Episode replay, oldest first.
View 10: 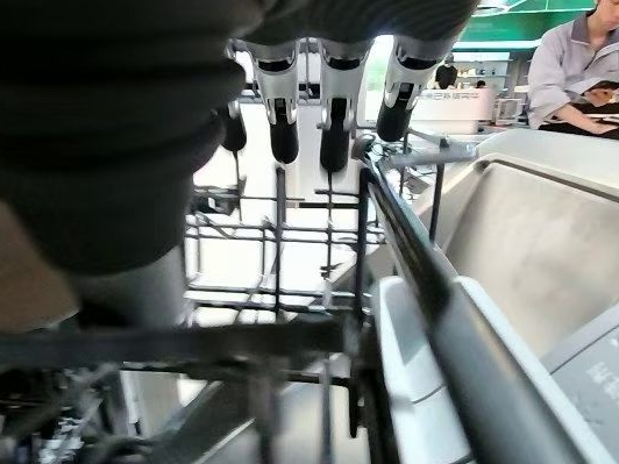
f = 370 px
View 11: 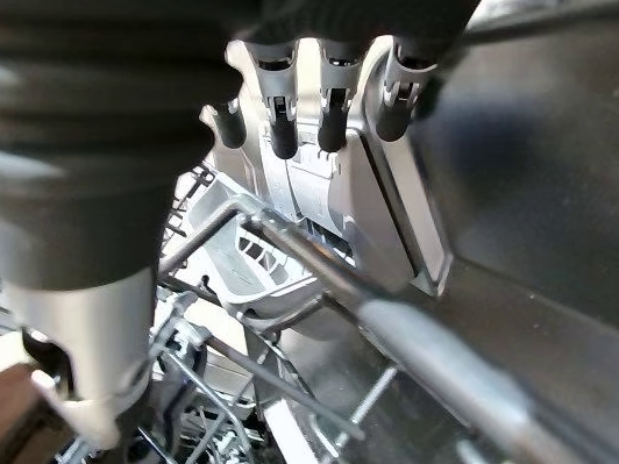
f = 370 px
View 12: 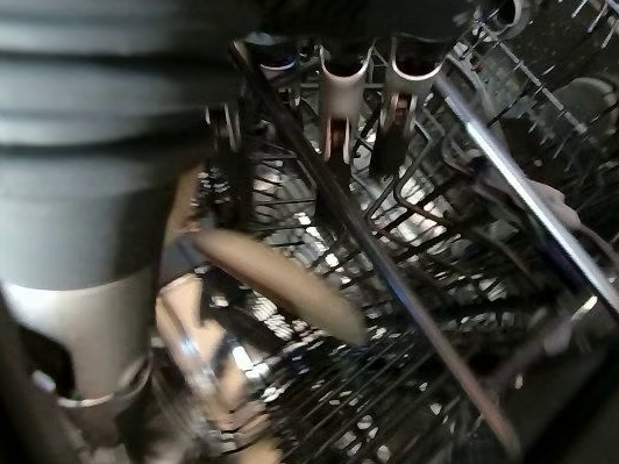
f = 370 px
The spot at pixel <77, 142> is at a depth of 2.2 inches.
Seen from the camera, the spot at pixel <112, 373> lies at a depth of 3.8 inches.
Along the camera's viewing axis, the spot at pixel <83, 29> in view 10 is 1.9 inches out.
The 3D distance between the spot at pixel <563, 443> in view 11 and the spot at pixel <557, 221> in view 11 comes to 4.8 inches.
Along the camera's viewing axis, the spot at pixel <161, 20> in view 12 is 2.0 inches out.
